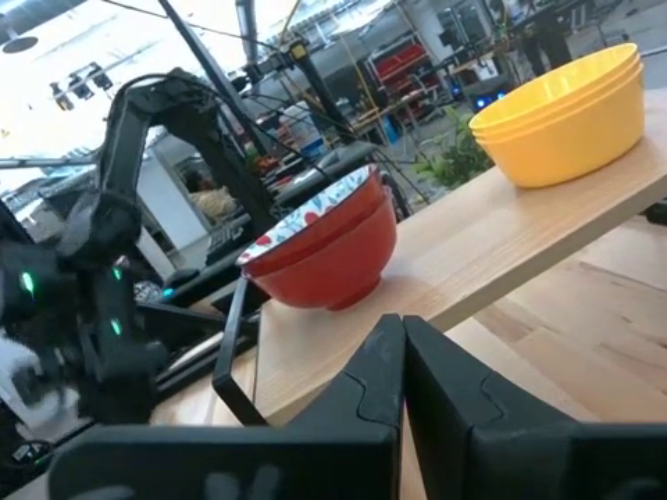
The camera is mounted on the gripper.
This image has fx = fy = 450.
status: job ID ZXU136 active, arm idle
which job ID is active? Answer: ZXU136
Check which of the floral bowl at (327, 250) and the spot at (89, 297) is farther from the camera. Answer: The spot at (89, 297).
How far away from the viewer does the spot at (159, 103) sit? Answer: 0.617 m.
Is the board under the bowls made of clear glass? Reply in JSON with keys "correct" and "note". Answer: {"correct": false, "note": "The board is light wood-coloured and opaque, not clear glass."}
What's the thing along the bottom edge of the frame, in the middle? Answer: It's the robot's black gripper, with its jaws pointing into the scene.
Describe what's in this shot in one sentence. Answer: A wrist camera looks past black gripper jaws at stacked red and yellow bowls on a wooden board, with another dark robot arm and a cluttered workshop behind.
